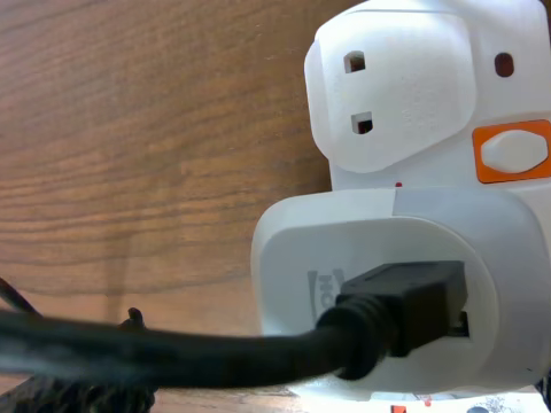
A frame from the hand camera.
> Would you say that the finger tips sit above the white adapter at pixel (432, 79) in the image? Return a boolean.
False.
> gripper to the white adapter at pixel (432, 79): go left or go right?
Pretty sure it's right.
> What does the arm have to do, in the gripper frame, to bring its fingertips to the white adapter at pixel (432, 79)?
Move the gripper 0.029 m right, 0.060 m up and 0.034 m forward.
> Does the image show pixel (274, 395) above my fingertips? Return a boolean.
False.
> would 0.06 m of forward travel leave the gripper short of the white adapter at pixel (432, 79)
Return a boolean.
False
